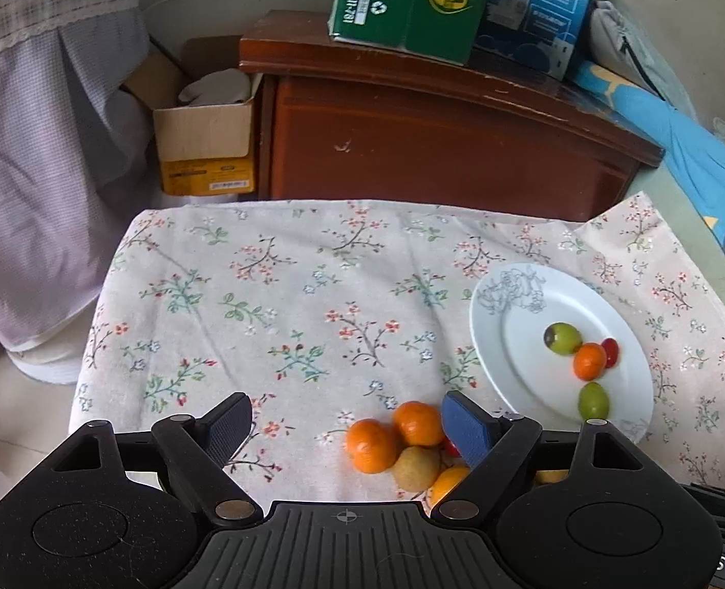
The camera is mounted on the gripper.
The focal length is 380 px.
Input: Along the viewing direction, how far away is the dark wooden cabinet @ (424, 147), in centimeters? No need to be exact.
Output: 34 cm
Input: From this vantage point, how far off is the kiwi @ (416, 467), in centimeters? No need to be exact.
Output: 20 cm
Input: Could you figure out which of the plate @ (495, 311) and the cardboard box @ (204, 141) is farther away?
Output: the cardboard box
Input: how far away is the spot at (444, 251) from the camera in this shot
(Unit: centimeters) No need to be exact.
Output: 36 cm
